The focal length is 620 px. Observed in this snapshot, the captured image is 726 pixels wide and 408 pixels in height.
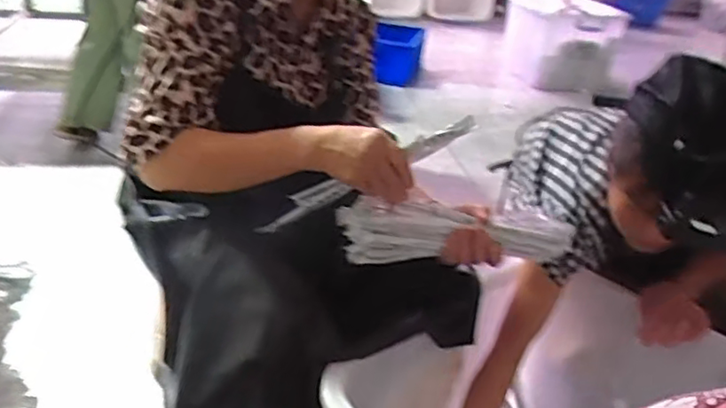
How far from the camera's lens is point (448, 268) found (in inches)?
34.50

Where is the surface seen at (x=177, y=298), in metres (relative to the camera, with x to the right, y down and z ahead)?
(-0.253, 0.128, 0.844)

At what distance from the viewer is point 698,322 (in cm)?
90.1

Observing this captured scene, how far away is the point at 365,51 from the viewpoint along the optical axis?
1.057 metres

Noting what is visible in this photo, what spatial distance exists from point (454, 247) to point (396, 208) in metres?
0.095

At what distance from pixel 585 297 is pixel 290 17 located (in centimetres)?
65.6

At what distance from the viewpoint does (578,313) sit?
1.052 metres

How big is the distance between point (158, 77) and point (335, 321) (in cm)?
41.7

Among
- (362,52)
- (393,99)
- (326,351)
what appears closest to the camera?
(326,351)

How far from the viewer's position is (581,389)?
3.623 ft

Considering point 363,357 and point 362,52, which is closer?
point 363,357

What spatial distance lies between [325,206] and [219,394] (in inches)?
11.33

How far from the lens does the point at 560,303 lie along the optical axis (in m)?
1.042

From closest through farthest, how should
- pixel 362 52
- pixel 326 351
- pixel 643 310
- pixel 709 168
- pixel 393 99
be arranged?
1. pixel 709 168
2. pixel 326 351
3. pixel 643 310
4. pixel 362 52
5. pixel 393 99

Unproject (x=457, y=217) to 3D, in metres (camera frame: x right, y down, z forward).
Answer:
(0.127, 0.019, 0.845)

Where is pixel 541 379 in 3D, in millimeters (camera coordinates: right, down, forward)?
(311, 306, 1092)

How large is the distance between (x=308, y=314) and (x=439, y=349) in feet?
0.703

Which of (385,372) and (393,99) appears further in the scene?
(393,99)

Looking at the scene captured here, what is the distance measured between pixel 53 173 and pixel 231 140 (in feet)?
4.788

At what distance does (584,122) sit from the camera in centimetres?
96.8

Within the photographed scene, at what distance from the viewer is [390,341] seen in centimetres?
82.1

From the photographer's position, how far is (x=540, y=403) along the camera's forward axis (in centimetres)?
110.5

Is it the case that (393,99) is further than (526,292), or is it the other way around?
(393,99)
